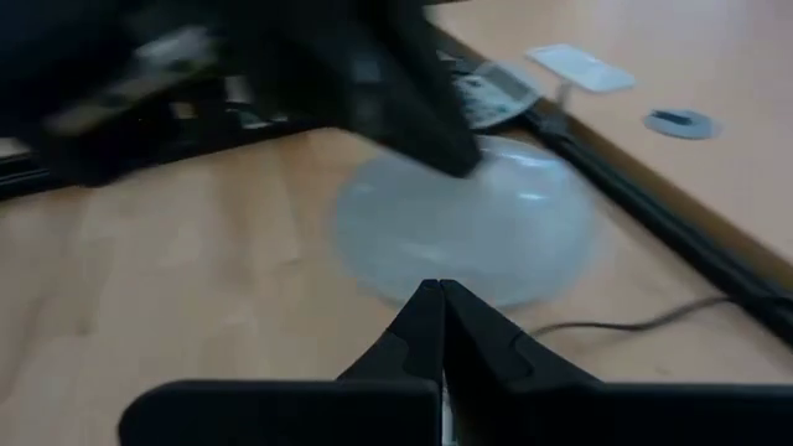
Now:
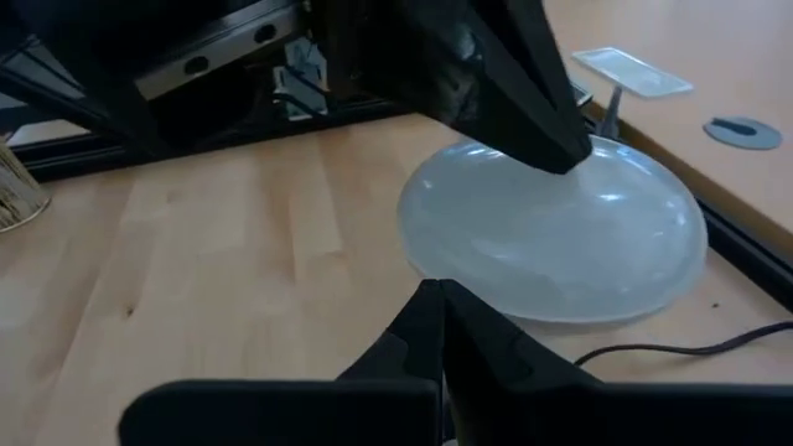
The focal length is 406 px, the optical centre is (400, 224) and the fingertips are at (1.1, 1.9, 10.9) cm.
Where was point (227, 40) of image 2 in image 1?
[143, 77]
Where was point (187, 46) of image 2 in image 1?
[106, 85]
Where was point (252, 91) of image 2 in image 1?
[173, 120]
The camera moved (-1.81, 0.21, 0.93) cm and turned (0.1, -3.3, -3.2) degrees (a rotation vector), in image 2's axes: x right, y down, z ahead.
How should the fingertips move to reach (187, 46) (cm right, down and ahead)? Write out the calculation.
Same point in image 1: (106, 85)
Lens distortion: small
With the camera's turn undone = (106, 85) rotated by (-0.1, 3.3, 3.2) degrees = (148, 76)
Shift in x = 148 - 187 = -39 px
Pixels from centre = 148 - 400 = -252 px
Depth = (focal length * move right - pixels from centre * move ahead) / shift = (406 * (-1.81) - (-252) * 0.93) / (-39) = (-734.86 - (-234.36)) / (-39) = -500.5 / (-39) = 12.8 cm
Right of the camera = (x - centre x) * depth / focal length = (187 - 400) * 12.8 / 406 = -6.7 cm
Down from the camera = (y - centre y) * depth / focal length = (46 - 224) * 12.8 / 406 = -5.6 cm
From the fingertips = (right, down, depth) - fingertips = (-6.7, -5.6, 12.8) - (1.1, 1.9, 10.9) = (-7.8, -7.5, 1.9) cm
Between the fingers? no
